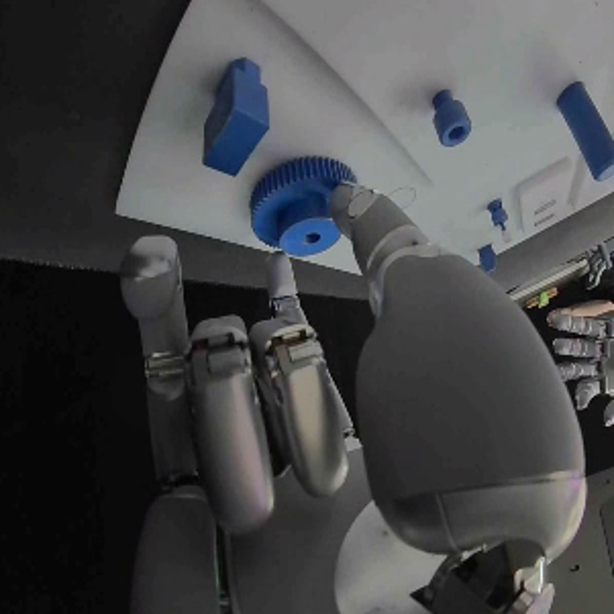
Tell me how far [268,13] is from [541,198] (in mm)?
244

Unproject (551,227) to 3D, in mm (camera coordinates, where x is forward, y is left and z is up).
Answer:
(272, -333, 86)

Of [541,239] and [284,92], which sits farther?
[541,239]

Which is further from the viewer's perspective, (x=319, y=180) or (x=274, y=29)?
(x=319, y=180)

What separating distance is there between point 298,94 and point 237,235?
0.292ft

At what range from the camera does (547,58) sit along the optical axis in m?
0.06

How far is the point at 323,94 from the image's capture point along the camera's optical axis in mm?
93

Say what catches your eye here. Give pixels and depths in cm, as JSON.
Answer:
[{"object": "small blue block", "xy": [233, 115], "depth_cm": 6.9}]

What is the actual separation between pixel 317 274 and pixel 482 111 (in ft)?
0.60

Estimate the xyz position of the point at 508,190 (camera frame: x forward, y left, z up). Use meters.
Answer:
(0.172, -0.159, 0.075)

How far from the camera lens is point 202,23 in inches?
2.49

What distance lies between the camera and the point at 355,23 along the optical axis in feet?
0.19

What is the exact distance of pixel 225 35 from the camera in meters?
0.07

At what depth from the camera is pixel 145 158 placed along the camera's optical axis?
0.10 metres

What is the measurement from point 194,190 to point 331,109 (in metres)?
0.07

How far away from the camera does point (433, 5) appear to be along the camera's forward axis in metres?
0.05

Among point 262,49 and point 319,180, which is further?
point 319,180

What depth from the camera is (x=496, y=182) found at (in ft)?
0.52
